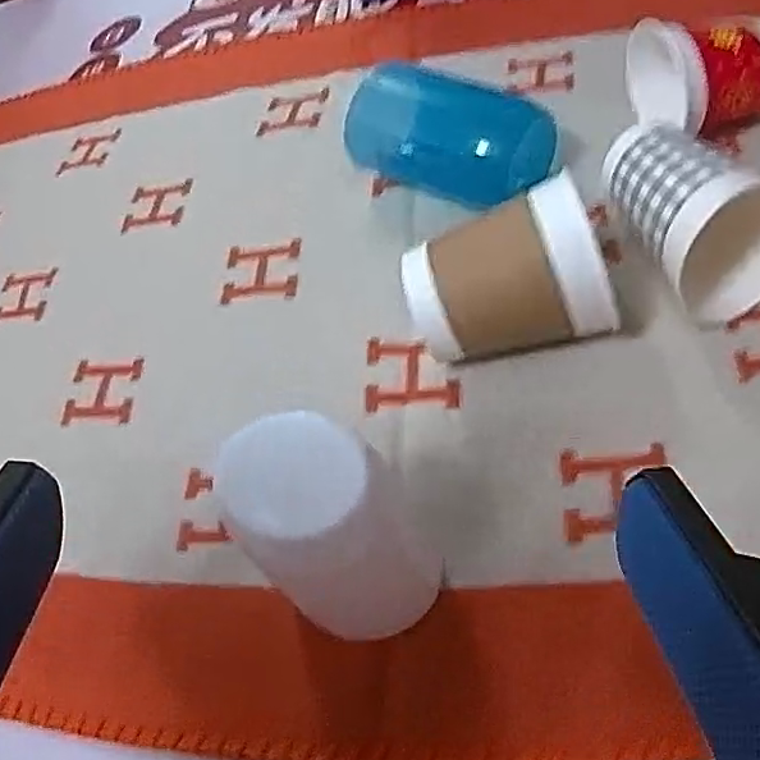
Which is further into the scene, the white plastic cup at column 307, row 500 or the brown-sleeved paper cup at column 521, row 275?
brown-sleeved paper cup

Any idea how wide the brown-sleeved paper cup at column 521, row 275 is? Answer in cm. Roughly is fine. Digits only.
6

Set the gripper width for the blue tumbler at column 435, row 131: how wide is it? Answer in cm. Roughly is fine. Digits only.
7

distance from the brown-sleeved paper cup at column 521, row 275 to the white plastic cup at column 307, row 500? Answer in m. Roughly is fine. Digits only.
0.14

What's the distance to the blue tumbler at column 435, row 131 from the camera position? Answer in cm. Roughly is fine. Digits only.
42

